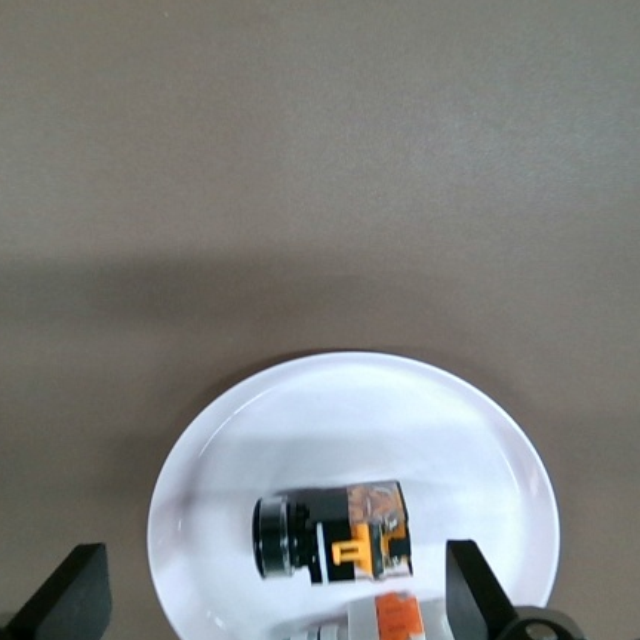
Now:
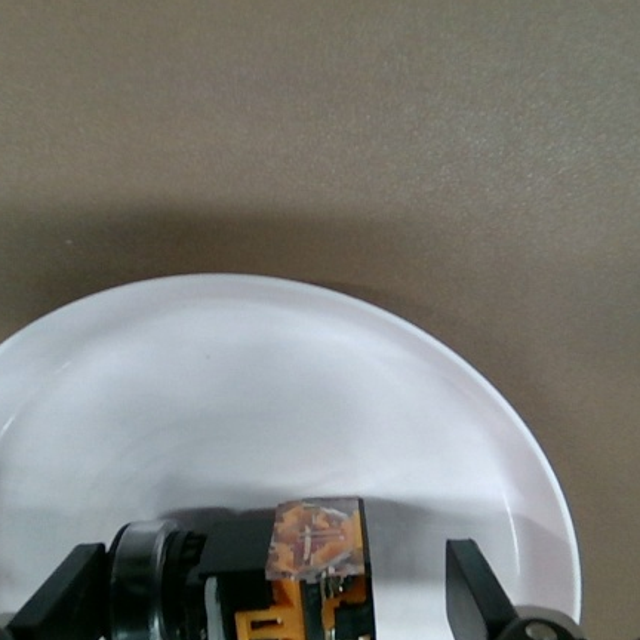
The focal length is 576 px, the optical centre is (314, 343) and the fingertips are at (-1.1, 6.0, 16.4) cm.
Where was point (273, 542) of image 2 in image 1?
[349, 505]
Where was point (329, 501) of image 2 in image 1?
[378, 483]
